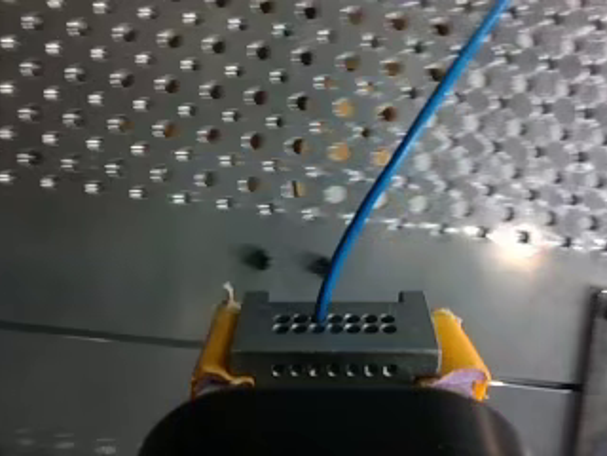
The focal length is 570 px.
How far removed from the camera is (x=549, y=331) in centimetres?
26.9

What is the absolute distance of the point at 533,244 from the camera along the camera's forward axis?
266 mm

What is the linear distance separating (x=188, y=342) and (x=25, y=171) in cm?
10.8

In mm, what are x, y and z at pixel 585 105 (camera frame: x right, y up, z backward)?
(129, 56, -260)

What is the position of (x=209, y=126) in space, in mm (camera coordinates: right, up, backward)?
(-43, 46, -264)

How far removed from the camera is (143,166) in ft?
0.875

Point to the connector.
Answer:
[336, 341]

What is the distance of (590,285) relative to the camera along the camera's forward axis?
26.6 cm

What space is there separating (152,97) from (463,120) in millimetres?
142

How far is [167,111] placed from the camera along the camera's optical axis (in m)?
0.264

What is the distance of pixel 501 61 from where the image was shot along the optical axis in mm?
259

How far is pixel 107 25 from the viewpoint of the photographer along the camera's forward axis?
26.2 cm

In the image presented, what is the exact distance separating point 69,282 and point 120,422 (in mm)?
72

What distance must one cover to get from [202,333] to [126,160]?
88 millimetres

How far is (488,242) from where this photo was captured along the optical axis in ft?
0.872
